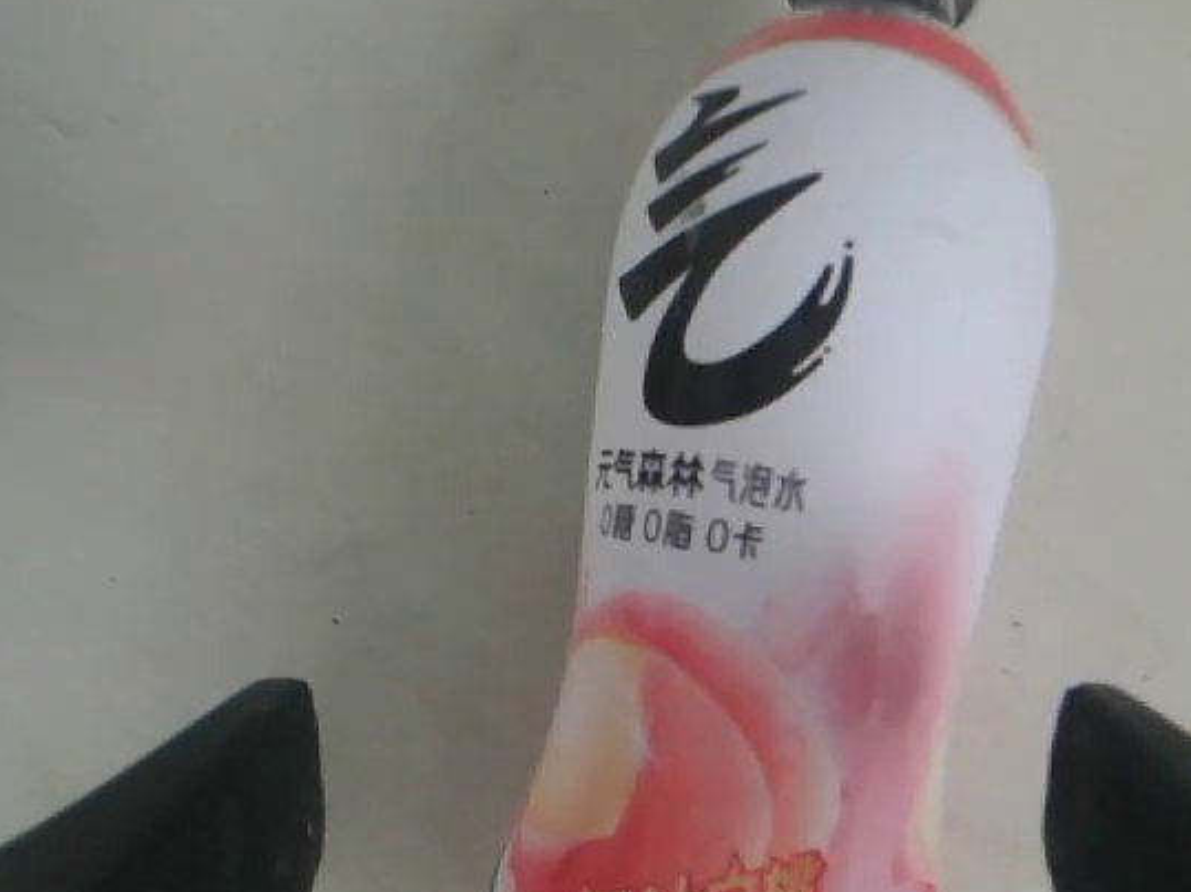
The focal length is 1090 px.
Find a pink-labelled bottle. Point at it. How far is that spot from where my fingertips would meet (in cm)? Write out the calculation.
Where the fingertips would meet: pixel (677, 746), depth ≈ 12.0 cm
Pink-labelled bottle: pixel (826, 328), depth ≈ 13.8 cm
Forward = object depth - fingertip depth = 13.8 - 12.0 = 1.8 cm
Right of the fingertips ≈ 1.9 cm
Down from the fingertips ≈ -4.8 cm
Distance = √(forward² + right² + down²) = √(1.8² + 1.9² + (-4.8)²) = 5.5 cm
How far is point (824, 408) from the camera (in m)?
0.137
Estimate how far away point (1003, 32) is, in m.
0.214
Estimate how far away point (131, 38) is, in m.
0.209
